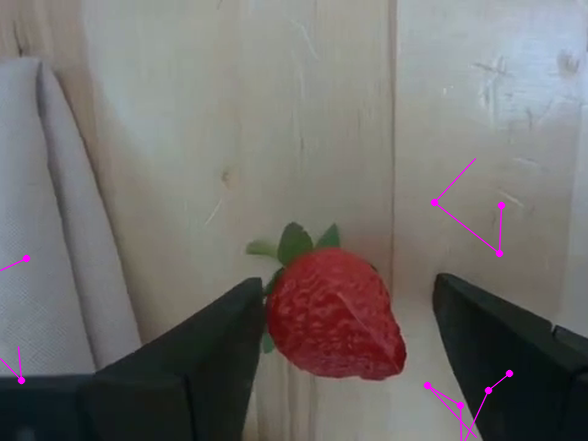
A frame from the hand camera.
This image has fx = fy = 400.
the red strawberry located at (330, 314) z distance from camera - 9.0 cm
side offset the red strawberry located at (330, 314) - left by 0.7 cm
